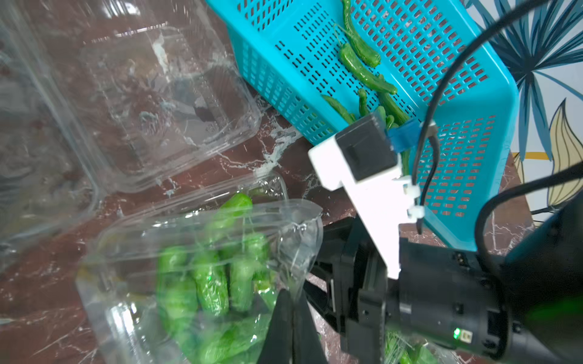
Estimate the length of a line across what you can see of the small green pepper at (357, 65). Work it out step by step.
True size ≈ 9.2 cm
Edges: (340, 49), (386, 92)
Size in the image = √((386 − 340)² + (92 − 49)²) = 63 px
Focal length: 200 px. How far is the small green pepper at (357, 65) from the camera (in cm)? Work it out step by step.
Depth = focal length × true size ÷ size in the image = 200 × 9.2 ÷ 63 = 29.2 cm
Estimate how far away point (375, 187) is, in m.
0.115
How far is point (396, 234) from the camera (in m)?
0.120
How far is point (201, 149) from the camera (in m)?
0.230
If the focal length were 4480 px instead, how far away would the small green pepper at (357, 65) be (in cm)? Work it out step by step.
Depth = focal length × true size ÷ size in the image = 4480 × 9.2 ÷ 63 = 654.2 cm
